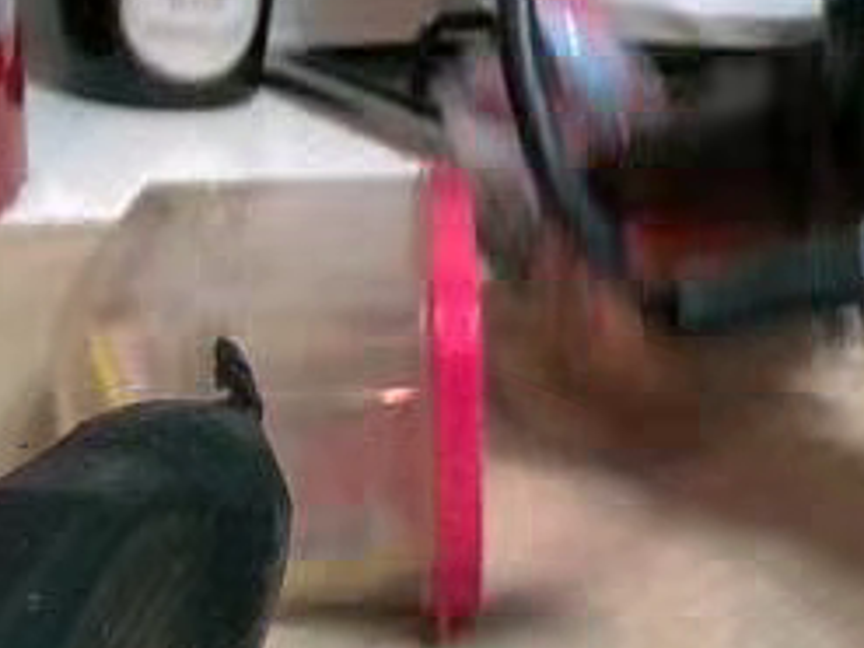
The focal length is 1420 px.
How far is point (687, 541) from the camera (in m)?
0.274
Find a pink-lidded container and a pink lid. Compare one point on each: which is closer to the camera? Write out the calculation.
Pink-lidded container: at (365, 380), depth ~ 22.7 cm
Pink lid: at (452, 229), depth ~ 25.1 cm
Comparison: 22.7 < 25.1
Closer: pink-lidded container
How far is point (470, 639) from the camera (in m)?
0.233
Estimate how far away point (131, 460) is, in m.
0.082
